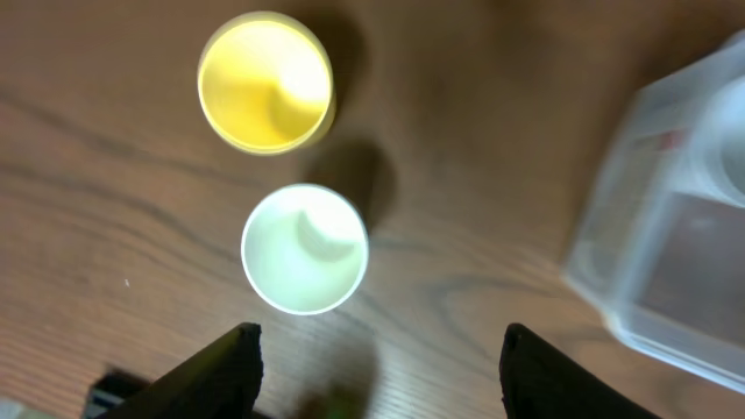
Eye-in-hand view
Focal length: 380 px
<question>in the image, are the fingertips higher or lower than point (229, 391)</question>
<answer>higher</answer>
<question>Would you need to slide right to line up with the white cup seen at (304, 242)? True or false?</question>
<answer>false</answer>
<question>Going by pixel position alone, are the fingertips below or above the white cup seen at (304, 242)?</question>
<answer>below</answer>
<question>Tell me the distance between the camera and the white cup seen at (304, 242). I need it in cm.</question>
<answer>29 cm</answer>
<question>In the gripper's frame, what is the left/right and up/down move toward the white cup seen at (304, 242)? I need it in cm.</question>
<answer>left 6 cm, then down 7 cm</answer>
